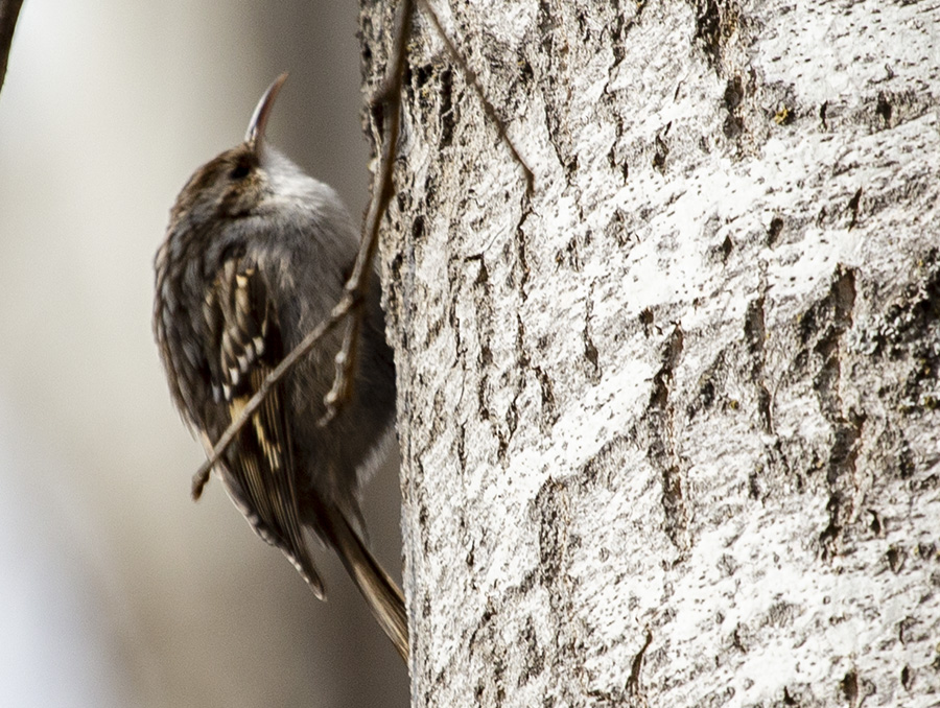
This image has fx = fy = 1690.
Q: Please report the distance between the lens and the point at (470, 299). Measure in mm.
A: 214 millimetres.
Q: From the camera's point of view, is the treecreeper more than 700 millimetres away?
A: No.
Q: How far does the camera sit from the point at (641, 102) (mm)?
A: 200 millimetres.
